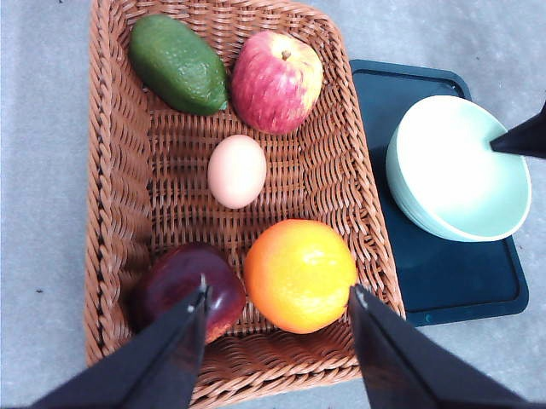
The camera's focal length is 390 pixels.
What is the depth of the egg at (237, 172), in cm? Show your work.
Actual size ≈ 5.7 cm
Opposite edges: (237, 135), (237, 208)
Size in the image = 208 − 135 = 73 px
Distance from the camera = focal length × actual size ÷ size in the image = 390 × 5.7 ÷ 73 = 30.5 cm
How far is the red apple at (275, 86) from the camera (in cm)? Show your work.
Actual size ≈ 7.7 cm
Opposite edges: (264, 131), (288, 35)
Size in the image = √((288 − 264)² + (131 − 35)²) = 99 px
Distance from the camera = focal length × actual size ÷ size in the image = 390 × 7.7 ÷ 99 = 30.3 cm
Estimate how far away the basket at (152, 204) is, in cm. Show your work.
Actual size ≈ 20.1 cm
Opposite edges: (89, 182), (365, 139)
Size in the image = √((365 − 89)² + (182 − 139)²) = 279 px
Distance from the camera = focal length × actual size ÷ size in the image = 390 × 20.1 ÷ 279 = 28.1 cm
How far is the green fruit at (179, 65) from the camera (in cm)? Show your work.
Actual size ≈ 5.3 cm
Opposite edges: (156, 92), (202, 40)
Size in the image = √((202 − 156)² + (92 − 40)²) = 69 px
Distance from the camera = focal length × actual size ÷ size in the image = 390 × 5.3 ÷ 69 = 30.0 cm
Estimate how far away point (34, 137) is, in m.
0.292
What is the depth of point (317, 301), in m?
0.246
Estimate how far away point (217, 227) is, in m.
0.302
